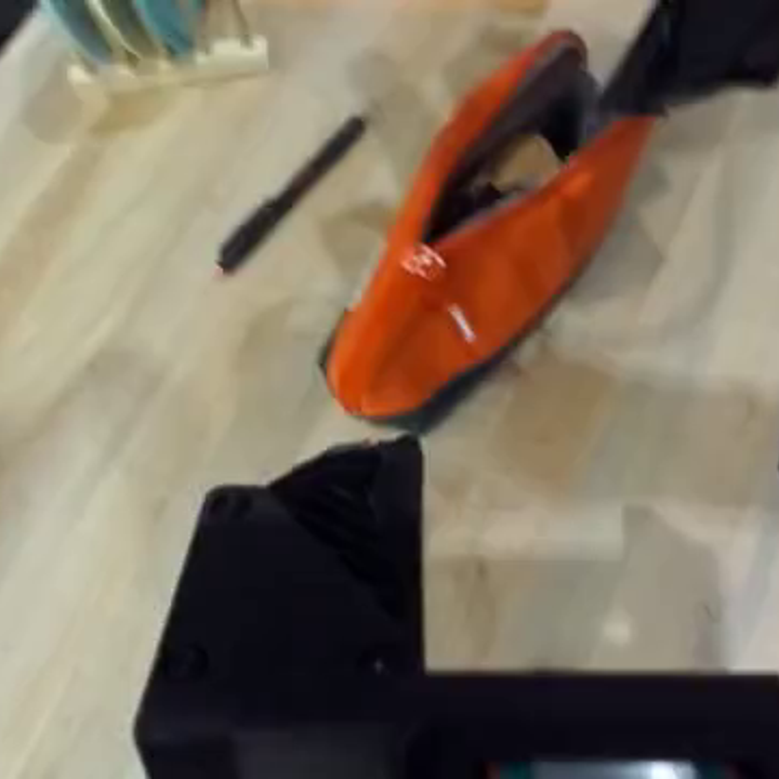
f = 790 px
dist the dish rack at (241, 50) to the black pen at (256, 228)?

~12.2 cm

